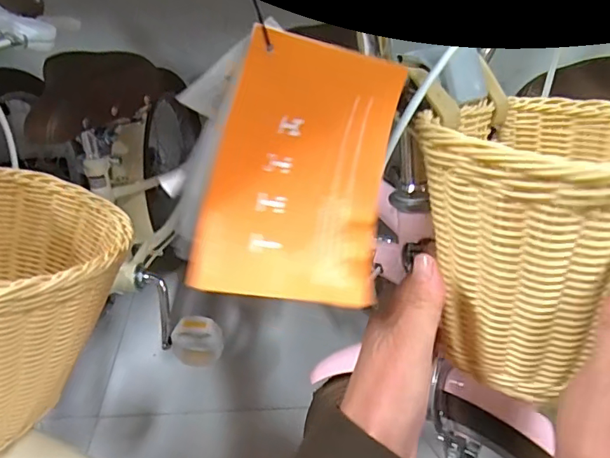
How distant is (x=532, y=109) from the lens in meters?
0.41

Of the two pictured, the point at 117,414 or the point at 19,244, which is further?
the point at 117,414

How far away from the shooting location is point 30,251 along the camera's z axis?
47.1 centimetres

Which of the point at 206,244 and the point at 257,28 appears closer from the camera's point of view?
the point at 257,28

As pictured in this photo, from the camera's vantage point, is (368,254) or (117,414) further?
(117,414)

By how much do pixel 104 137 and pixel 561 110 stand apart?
0.57m

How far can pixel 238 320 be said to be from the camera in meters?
0.99

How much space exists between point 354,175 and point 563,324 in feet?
0.48

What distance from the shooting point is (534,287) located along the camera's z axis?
0.28m

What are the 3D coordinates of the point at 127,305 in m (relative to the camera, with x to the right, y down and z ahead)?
(-0.362, 0.155, 1.034)

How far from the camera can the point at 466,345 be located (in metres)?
0.33

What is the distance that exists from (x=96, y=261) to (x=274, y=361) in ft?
1.99

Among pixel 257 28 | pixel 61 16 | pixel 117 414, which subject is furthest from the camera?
pixel 61 16

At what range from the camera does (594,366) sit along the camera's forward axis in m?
0.24

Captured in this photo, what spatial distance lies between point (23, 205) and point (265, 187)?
303 millimetres

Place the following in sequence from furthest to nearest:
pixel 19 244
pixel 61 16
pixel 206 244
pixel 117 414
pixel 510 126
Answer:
pixel 61 16 > pixel 117 414 > pixel 19 244 > pixel 510 126 > pixel 206 244

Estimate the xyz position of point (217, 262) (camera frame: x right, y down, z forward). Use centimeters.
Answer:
(-4.2, 1.6, 24.6)

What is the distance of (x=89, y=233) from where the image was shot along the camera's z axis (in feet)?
1.51

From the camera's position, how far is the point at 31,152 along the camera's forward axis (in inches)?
38.19

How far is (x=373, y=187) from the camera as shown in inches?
10.74

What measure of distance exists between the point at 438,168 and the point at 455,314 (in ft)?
0.32

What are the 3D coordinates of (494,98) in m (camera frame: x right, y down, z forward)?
(0.139, -0.096, 0.372)

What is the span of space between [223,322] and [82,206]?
22.08 inches
